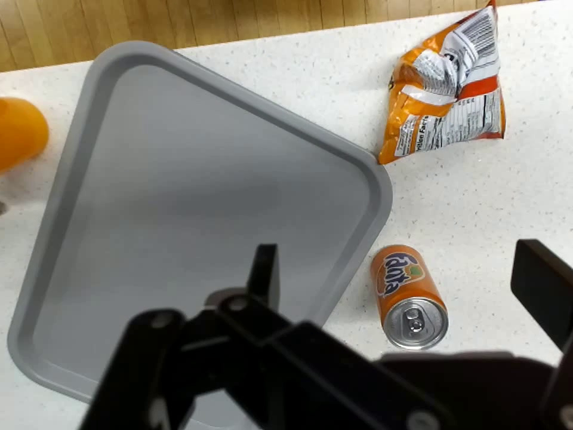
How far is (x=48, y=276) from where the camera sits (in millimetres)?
488

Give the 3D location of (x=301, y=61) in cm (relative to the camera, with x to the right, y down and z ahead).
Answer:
(1.4, -13.9, 39.2)

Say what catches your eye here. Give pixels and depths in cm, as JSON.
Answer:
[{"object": "orange Fanta can", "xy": [406, 280], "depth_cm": 37.4}]

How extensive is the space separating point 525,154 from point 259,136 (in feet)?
0.839

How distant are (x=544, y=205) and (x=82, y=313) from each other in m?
0.508

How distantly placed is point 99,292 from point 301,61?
1.077 feet

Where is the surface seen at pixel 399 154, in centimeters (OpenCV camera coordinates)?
(10.0, -5.4, 37.9)

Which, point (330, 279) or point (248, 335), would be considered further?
point (330, 279)

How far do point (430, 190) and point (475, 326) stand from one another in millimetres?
171

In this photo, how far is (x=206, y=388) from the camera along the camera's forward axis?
0.111 meters

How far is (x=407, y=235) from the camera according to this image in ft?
1.452

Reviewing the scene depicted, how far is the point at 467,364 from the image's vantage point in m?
0.089

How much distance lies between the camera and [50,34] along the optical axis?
0.501m

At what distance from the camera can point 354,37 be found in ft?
1.250

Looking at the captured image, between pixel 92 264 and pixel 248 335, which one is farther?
pixel 92 264

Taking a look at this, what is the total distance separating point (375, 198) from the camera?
42.0cm

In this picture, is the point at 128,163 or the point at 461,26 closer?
the point at 461,26

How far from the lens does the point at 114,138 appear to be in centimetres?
43.1
